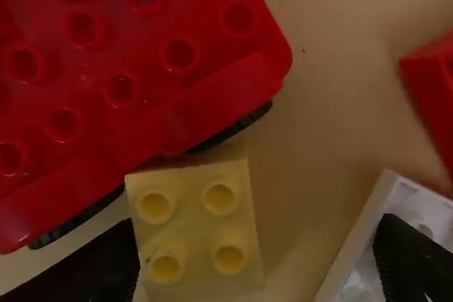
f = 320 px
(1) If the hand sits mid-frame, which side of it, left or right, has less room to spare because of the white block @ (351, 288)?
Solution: right
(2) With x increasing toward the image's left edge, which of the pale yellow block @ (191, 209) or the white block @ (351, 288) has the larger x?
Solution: the pale yellow block
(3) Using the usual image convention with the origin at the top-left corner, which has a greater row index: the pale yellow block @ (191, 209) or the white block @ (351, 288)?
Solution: the white block
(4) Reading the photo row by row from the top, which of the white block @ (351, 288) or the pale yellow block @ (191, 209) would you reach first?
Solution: the pale yellow block
